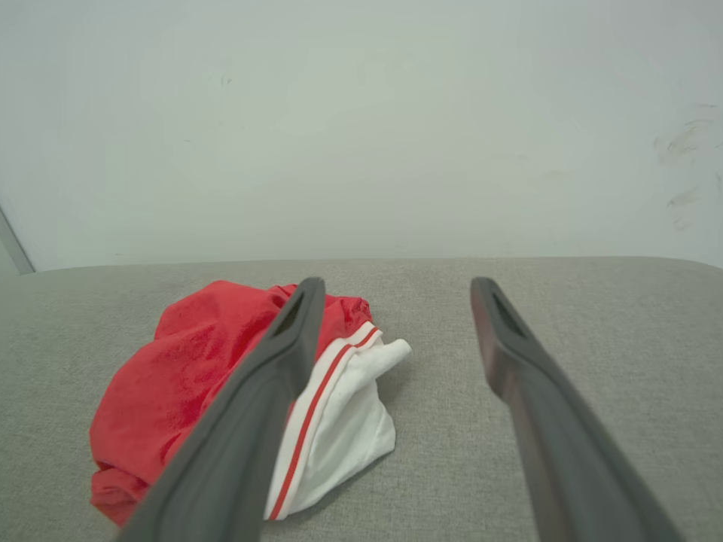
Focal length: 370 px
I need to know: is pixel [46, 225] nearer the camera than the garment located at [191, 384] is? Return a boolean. false
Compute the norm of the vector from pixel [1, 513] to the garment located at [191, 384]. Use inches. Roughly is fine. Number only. 6
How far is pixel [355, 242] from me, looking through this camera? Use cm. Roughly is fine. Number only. 72
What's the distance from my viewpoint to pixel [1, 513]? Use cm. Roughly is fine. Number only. 23
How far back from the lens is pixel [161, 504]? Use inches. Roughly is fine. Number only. 2
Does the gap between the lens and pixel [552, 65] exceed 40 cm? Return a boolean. true
